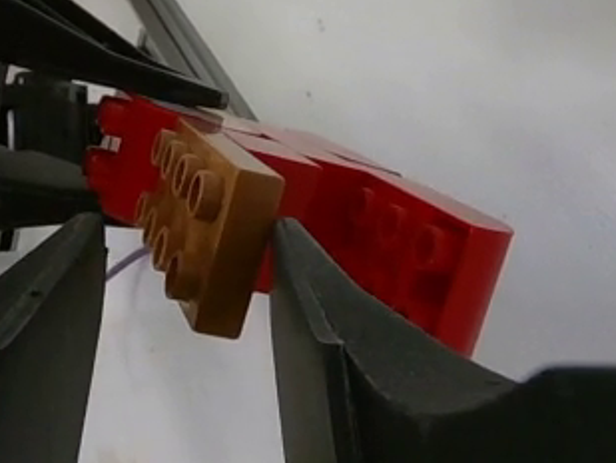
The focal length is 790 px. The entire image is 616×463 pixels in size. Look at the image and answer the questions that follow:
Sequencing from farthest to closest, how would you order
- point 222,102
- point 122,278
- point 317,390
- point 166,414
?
point 122,278 > point 166,414 > point 222,102 > point 317,390

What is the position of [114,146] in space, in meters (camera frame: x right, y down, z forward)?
(-0.055, -0.024, 0.217)

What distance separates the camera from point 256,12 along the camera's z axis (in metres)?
0.503

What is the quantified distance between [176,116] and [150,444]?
52.2cm

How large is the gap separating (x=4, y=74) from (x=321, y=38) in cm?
22.8

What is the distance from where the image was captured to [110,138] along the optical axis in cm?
21.8

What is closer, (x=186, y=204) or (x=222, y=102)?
(x=186, y=204)

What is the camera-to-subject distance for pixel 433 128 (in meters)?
0.372

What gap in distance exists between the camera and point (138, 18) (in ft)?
2.145

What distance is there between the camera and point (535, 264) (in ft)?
1.082

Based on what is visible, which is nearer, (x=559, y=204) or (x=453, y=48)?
(x=559, y=204)

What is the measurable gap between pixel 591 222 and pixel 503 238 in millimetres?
156

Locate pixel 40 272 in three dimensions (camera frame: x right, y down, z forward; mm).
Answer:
(-37, 6, 107)

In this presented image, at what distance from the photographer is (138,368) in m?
0.685

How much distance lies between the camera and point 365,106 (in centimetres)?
41.3

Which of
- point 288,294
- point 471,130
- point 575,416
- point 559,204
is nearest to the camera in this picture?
point 575,416

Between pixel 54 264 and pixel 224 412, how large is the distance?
457mm

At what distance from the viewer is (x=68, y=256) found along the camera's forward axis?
11.5cm

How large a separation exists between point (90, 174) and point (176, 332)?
411 millimetres

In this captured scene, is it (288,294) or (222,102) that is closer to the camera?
(288,294)

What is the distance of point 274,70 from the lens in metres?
0.488

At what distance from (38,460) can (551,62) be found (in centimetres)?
27.0

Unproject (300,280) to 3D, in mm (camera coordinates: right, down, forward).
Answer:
(-1, 6, 108)
